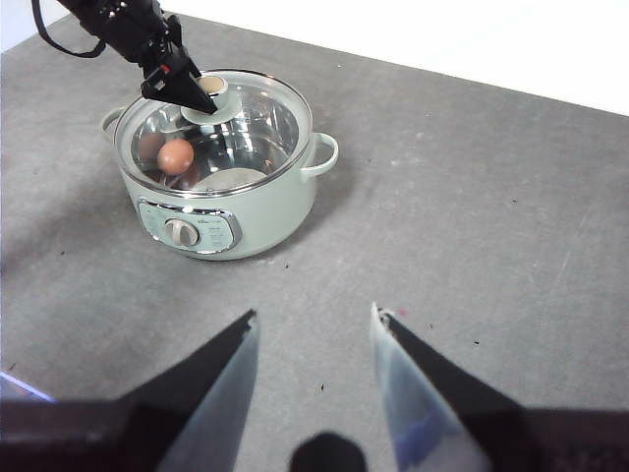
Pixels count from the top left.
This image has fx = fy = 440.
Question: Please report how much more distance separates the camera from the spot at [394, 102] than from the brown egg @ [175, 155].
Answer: 20 cm

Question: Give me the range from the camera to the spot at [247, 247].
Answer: 54 cm

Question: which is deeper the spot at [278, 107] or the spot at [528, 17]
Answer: The spot at [528, 17]

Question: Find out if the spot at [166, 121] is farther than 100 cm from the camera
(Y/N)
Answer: N

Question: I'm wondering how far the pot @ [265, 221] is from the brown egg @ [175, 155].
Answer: 17 cm

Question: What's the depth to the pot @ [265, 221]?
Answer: 52 cm

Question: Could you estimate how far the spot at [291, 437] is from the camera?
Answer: 45 cm

